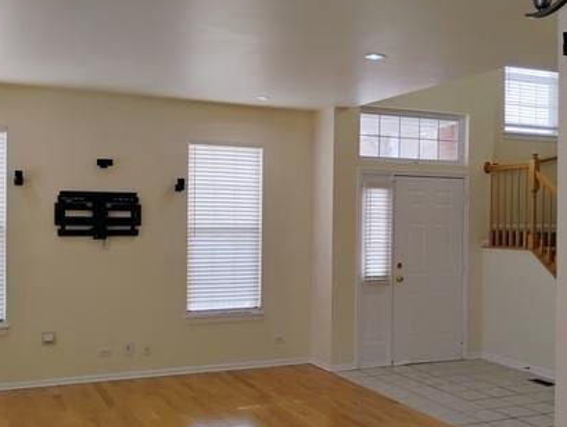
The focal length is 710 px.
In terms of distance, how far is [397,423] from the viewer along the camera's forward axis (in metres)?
5.26

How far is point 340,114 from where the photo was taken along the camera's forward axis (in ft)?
23.1

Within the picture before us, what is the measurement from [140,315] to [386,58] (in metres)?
3.46

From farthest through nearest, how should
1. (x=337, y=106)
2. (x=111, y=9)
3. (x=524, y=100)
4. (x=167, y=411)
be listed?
1. (x=524, y=100)
2. (x=337, y=106)
3. (x=167, y=411)
4. (x=111, y=9)

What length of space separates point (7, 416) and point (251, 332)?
2.47 meters

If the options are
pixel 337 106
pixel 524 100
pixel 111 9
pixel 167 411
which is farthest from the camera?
pixel 524 100

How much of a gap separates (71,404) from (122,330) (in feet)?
3.32

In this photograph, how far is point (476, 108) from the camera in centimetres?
776

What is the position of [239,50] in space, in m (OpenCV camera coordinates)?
(-0.29, -1.06, 4.72)

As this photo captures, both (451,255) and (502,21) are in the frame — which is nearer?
(502,21)

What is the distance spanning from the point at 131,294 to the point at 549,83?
538 cm

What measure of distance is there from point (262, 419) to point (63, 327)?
220 centimetres

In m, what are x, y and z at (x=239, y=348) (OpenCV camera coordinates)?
(-0.44, 1.36, 7.17)

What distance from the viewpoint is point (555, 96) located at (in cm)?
829

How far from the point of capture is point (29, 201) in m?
6.43

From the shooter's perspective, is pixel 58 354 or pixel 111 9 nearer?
pixel 111 9

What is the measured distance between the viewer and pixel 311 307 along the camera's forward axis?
293 inches

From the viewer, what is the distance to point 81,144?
6583 mm

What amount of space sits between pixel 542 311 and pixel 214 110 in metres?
3.81

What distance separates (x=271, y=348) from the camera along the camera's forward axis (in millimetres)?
7305

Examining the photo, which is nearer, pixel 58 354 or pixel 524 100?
pixel 58 354

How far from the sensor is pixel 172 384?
6.51 m

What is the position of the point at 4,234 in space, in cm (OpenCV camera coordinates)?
(-240, 19, 636)
